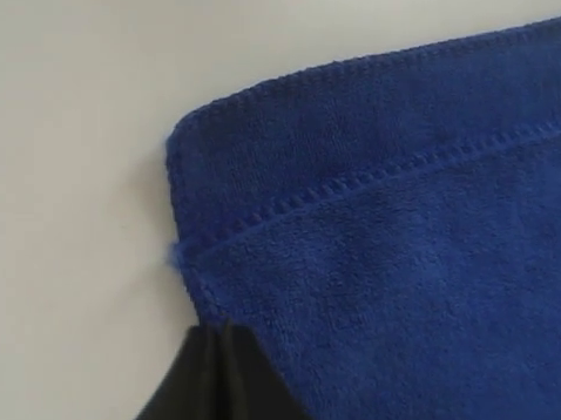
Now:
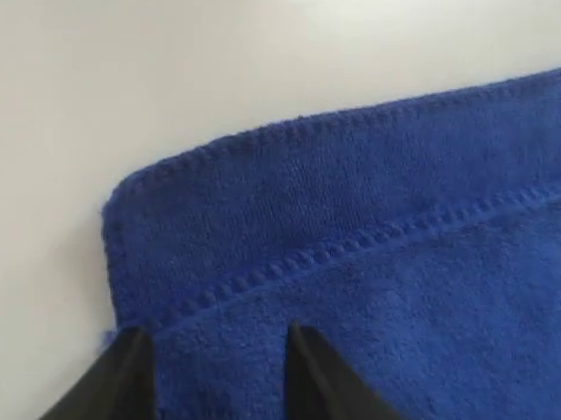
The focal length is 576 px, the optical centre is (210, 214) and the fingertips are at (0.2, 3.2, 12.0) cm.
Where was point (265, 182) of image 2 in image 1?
[303, 120]
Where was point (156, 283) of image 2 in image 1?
[210, 206]
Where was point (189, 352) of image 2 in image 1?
[240, 261]
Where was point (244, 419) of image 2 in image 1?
[287, 315]
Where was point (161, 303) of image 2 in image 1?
[215, 222]
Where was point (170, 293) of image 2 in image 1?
[223, 215]
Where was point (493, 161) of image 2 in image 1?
[511, 98]
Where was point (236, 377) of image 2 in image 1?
[280, 281]
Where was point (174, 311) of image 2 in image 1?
[226, 229]
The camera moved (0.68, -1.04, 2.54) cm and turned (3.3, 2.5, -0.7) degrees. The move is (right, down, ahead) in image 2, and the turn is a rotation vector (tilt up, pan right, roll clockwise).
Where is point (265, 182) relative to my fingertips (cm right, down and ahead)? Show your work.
Same point in image 1: (303, 120)
Lens distortion: small
Corrected for the turn = (303, 120) rotated by (-3.3, -2.5, 0.7) degrees = (278, 155)
Shift in y = 155 - 182 = -27 px
Pixels from centre = 155 - 214 = -59 px
Depth = (focal length * move down - pixels from centre * move ahead) / shift = (576 * (-1.04) - (-59) * 2.54) / (-27) = (-599.04 - (-149.86)) / (-27) = -449.18 / (-27) = 16.6 cm
Right of the camera = (x - centre x) * depth / focal length = (265 - 210) * 16.6 / 576 = 1.6 cm
Down from the camera = (y - centre y) * depth / focal length = (182 - 214) * 16.6 / 576 = -0.9 cm
Offset = (right, down, depth) - fingertips = (1.6, -0.9, 16.6) - (0.2, 3.2, 12.0) = (1.4, -4.1, 4.6) cm
Between the fingers? no
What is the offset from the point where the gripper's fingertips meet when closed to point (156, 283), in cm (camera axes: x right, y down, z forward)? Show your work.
Same point in image 1: (210, 206)
Lens distortion: small
Corrected for the turn = (210, 206) rotated by (-3.3, -2.5, 0.7) degrees = (185, 239)
Shift in y = 239 - 283 = -44 px
Pixels from centre = 239 - 214 = 25 px
Depth = (focal length * move down - pixels from centre * move ahead) / shift = (576 * (-1.04) - 25 * 2.54) / (-44) = (-599.04 - 63.5) / (-44) = -662.54 / (-44) = 15.1 cm
Right of the camera = (x - centre x) * depth / focal length = (156 - 210) * 15.1 / 576 = -1.4 cm
Down from the camera = (y - centre y) * depth / focal length = (283 - 214) * 15.1 / 576 = 1.8 cm
Offset = (right, down, depth) - fingertips = (-1.4, 1.8, 15.1) - (0.2, 3.2, 12.0) = (-1.6, -1.4, 3.1) cm
Between the fingers? no
